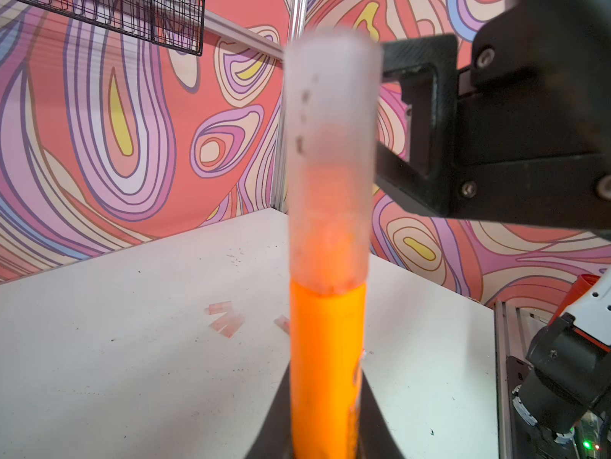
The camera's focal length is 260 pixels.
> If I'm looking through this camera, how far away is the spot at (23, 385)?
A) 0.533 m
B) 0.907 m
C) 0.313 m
C
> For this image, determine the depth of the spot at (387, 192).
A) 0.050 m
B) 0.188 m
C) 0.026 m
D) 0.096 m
D
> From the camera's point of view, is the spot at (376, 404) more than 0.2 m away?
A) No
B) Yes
A
